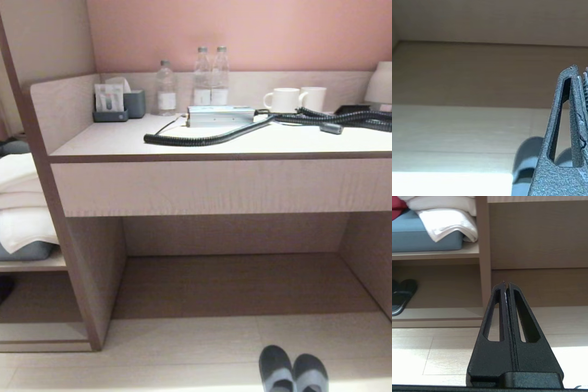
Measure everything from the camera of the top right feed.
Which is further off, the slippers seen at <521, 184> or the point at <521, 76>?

the point at <521, 76>

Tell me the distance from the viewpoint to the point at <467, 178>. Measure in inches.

The camera is 34.0 in from the point at <467, 178>.

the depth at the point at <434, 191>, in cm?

That's 84.8 cm.

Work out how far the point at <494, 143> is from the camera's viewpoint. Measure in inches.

The depth is 36.9 in.

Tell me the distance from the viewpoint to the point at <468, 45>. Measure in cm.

Somewhere near 134.3 cm.

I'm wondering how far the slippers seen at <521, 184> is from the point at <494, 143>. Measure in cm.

It's about 17.7 cm.

